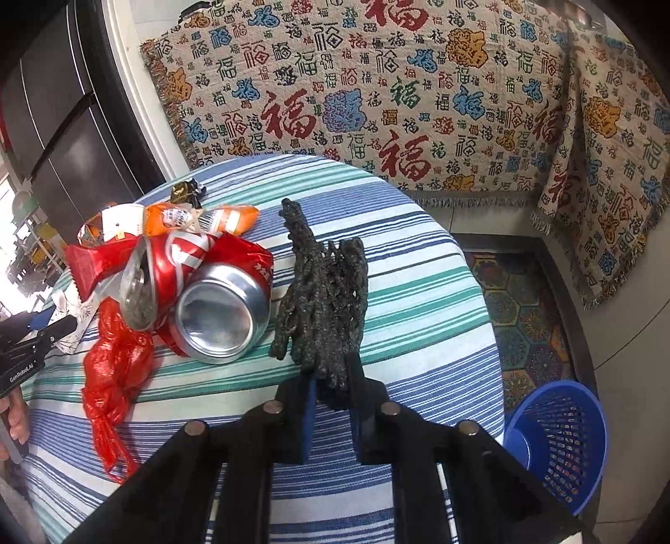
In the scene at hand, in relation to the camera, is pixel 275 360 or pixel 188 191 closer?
pixel 275 360

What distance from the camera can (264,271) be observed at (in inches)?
5.39

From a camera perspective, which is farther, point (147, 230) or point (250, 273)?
point (147, 230)

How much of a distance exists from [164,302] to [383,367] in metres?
0.117

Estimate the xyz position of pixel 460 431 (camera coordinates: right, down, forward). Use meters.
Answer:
(0.039, 0.043, 0.062)

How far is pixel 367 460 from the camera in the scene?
0.064m

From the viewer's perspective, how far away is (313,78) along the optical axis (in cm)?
36.1

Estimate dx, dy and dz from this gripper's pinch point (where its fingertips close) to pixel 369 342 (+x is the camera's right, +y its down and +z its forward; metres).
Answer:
(0.021, -0.005, 0.014)

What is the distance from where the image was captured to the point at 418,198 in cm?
56.3

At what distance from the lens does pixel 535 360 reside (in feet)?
1.594

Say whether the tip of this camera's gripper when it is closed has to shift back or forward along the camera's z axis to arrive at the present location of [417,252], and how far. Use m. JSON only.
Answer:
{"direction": "forward", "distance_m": 0.053}

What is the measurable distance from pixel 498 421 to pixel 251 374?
5.63 inches

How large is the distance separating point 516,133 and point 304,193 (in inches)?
19.89

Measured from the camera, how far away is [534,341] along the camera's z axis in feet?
1.688

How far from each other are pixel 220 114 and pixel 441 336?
576 millimetres

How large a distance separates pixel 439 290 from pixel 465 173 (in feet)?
1.577

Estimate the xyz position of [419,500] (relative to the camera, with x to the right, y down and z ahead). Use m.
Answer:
(0.020, 0.047, 0.040)

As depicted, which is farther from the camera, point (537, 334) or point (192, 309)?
point (537, 334)

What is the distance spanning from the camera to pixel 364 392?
0.087 meters

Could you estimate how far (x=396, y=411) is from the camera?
0.073 meters

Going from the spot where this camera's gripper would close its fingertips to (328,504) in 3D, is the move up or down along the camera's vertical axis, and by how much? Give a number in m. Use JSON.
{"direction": "down", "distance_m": 0.067}

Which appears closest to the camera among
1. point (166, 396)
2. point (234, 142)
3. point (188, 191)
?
point (166, 396)

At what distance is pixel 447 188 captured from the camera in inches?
20.73

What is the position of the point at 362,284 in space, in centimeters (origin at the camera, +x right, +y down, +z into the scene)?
(1.6, -0.2, 13.2)

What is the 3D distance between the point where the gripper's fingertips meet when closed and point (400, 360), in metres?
0.038

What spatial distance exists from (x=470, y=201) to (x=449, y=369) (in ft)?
1.862

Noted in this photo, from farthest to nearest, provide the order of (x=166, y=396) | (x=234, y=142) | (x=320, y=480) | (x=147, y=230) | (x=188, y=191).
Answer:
1. (x=234, y=142)
2. (x=188, y=191)
3. (x=147, y=230)
4. (x=166, y=396)
5. (x=320, y=480)
